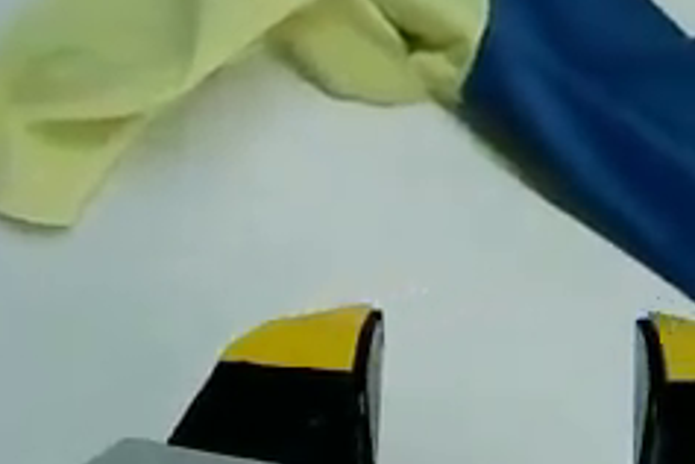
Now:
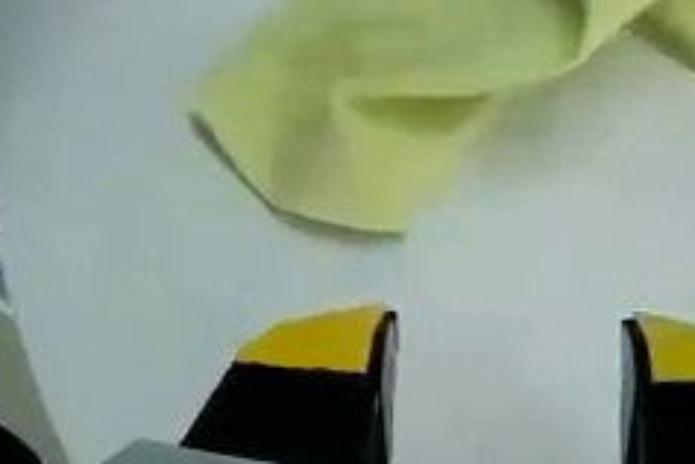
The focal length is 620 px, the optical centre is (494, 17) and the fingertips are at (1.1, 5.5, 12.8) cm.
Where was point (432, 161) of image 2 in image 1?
[90, 170]
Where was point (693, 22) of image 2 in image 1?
[317, 43]
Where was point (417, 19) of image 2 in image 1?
[91, 49]
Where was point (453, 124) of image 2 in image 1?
[106, 142]
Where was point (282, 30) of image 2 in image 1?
[2, 62]
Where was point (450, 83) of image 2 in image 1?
[98, 109]
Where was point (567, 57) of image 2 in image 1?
[179, 83]
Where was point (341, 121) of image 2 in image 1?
[18, 143]
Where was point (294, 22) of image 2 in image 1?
[11, 54]
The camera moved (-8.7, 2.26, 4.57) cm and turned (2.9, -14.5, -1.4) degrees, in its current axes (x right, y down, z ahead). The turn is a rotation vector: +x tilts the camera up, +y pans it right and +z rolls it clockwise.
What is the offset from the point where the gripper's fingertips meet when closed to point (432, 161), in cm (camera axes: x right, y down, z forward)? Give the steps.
Same point in image 1: (90, 170)
Lens distortion: too large to triangulate
Estimated depth ≈ 18.4 cm
Right of the camera = (x − centre x) × depth / focal length = (432 − 494) × 18.4 / 620 = -1.8 cm
Down from the camera = (y − centre y) × depth / focal length = (161 − 17) × 18.4 / 620 = 4.3 cm
Offset = (right, down, depth) − fingertips = (-1.8, 4.3, 18.4) − (1.1, 5.5, 12.8) = (-2.9, -1.2, 5.6) cm
If I closed now, would that point be between the fingertips? no
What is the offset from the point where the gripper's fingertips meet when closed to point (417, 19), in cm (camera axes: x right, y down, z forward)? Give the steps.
Same point in image 1: (91, 49)
Lens distortion: too large to triangulate
Estimated depth ≈ 22.1 cm
Right of the camera = (x − centre x) × depth / focal length = (417 − 494) × 22.1 / 620 = -2.7 cm
Down from the camera = (y − centre y) × depth / focal length = (19 − 17) × 22.1 / 620 = 0.1 cm
Offset = (right, down, depth) − fingertips = (-2.7, 0.1, 22.1) − (1.1, 5.5, 12.8) = (-3.8, -5.4, 9.3) cm
If I closed now, would that point be between the fingertips? no
